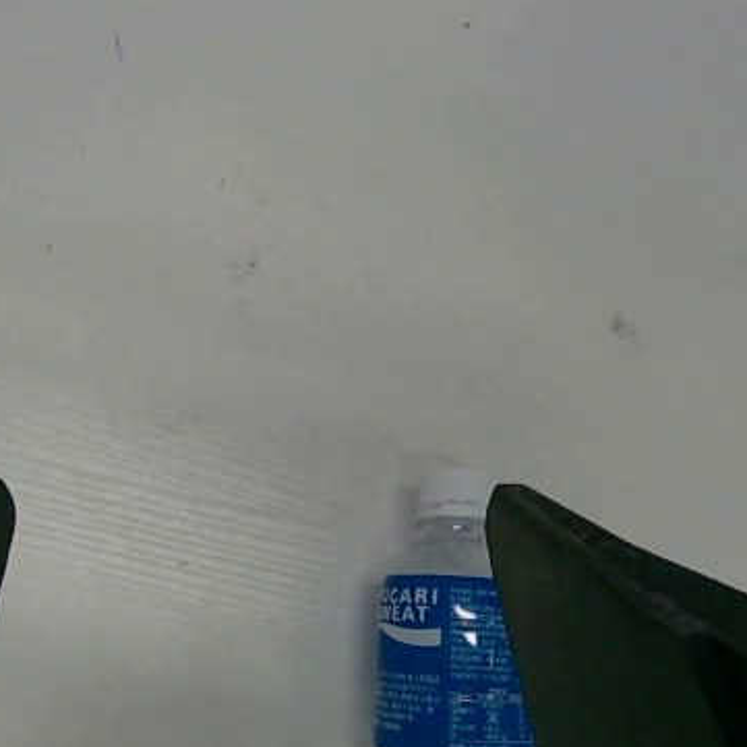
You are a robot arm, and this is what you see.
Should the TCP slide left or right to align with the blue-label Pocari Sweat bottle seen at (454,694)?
right

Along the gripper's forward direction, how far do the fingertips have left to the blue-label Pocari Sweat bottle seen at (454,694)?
2.3 centimetres

